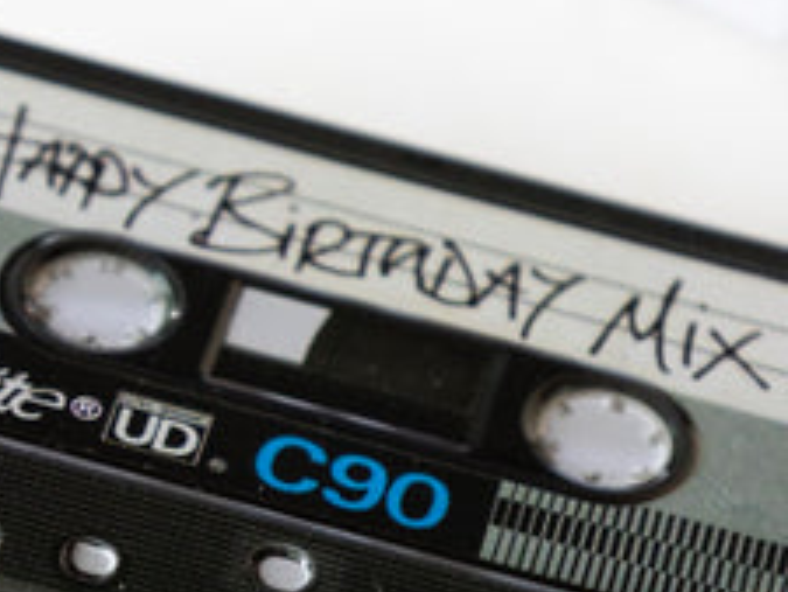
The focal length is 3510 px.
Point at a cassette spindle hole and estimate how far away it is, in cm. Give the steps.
Pixel: (600, 436)
Edges: (527, 411), (674, 464)
Size in pixels = sqrt((674 - 527)^2 + (464 - 411)^2) = 156 px
Actual size ≈ 1.3 cm
Distance = focal length * actual size / size in pixels = 3510 * 1.3 / 156 = 29.2 cm
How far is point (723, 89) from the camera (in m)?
0.355
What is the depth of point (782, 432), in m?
0.290
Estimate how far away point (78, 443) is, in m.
0.284
